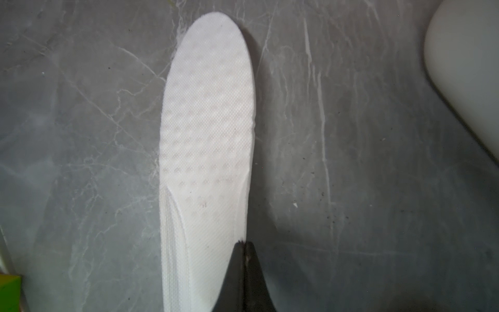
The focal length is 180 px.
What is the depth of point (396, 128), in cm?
11.6
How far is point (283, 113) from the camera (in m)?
0.124
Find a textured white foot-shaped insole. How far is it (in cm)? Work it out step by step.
Location: (208, 121)
Edges: (159, 161), (251, 163)
Size in pixels = √((251 − 159)² + (163 − 161)²) = 92 px
True size ≈ 6.5 cm
Depth = focal length × true size / size in pixels = 180 × 6.5 / 92 = 12.7 cm
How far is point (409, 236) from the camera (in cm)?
10.9
